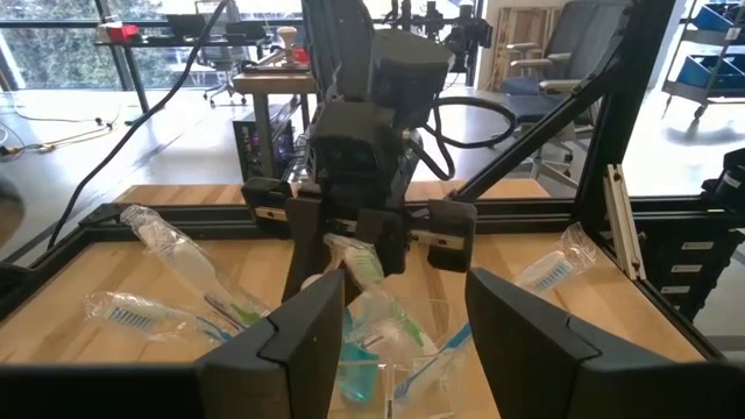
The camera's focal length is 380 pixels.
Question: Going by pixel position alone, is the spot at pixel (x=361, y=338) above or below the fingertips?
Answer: below

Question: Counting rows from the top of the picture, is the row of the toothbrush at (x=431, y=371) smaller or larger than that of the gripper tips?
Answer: larger

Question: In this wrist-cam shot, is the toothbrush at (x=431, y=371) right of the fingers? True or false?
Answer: true

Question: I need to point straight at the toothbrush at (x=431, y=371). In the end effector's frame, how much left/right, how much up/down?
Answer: right: 1.3 inches, down: 6.4 inches

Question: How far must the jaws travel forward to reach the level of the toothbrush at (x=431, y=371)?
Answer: 5.5 inches

